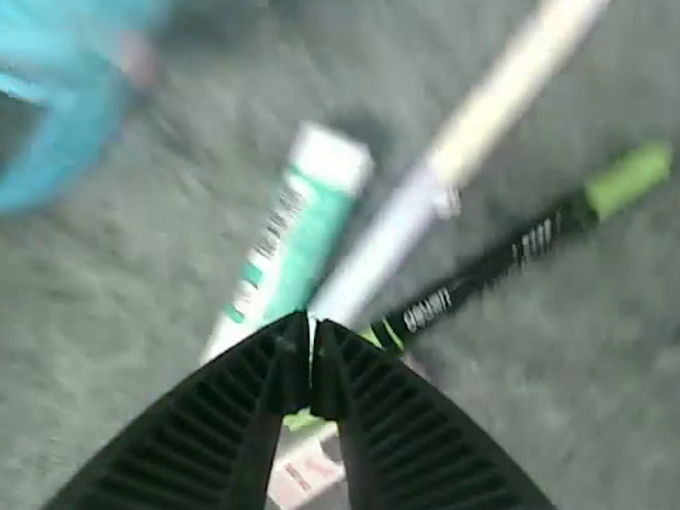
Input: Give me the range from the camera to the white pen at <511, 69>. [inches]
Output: 6.9
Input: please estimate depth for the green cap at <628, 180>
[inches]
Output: 7.3
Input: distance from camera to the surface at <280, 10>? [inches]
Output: 7.1
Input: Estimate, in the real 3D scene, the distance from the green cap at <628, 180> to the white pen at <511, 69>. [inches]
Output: 1.9
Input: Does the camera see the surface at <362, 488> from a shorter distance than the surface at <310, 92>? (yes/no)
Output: Yes.
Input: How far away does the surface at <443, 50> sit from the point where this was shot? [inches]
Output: 7.2
